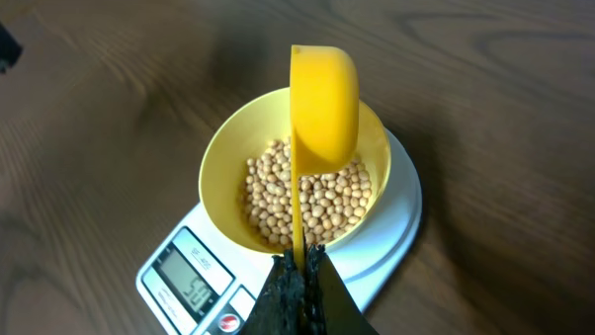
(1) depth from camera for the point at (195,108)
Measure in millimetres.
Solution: 365 mm.
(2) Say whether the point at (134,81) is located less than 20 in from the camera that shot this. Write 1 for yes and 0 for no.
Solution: 1
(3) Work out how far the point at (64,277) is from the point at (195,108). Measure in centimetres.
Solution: That's roughly 20.8 cm.
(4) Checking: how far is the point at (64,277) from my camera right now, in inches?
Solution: The depth is 11.3 in.
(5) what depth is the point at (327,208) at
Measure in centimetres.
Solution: 21.7 cm, roughly.
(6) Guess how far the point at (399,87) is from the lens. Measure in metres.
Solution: Close to 0.314 m.
